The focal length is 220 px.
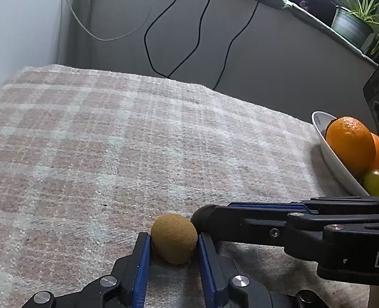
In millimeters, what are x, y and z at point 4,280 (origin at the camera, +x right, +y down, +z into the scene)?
(-96, 62, 71)

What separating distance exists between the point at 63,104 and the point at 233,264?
0.196 m

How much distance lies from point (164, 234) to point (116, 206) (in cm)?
3.9

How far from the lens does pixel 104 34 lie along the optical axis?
0.450m

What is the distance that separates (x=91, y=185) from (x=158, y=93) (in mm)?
141

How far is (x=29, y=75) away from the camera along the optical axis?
206mm

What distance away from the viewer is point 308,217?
0.277 feet

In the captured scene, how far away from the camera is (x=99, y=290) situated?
65mm

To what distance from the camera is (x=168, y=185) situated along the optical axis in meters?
0.153

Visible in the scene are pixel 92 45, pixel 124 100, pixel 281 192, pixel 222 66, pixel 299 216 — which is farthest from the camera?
pixel 222 66

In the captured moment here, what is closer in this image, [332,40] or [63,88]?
[63,88]

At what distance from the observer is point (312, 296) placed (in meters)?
0.062

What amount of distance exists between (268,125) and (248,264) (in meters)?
0.189

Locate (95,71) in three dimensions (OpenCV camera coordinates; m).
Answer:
(-0.113, -0.105, 0.243)

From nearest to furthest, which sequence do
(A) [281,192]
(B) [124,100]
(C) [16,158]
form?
1. (C) [16,158]
2. (A) [281,192]
3. (B) [124,100]

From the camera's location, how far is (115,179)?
0.143 m

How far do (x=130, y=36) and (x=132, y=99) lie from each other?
1.092 ft

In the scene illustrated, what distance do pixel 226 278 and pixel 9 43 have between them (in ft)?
1.129

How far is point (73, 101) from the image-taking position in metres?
0.191

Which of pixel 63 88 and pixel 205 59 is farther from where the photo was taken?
pixel 205 59

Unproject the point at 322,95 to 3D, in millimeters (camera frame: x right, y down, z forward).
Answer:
(426, -200, 605)

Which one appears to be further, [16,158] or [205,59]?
[205,59]

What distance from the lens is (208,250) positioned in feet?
0.327
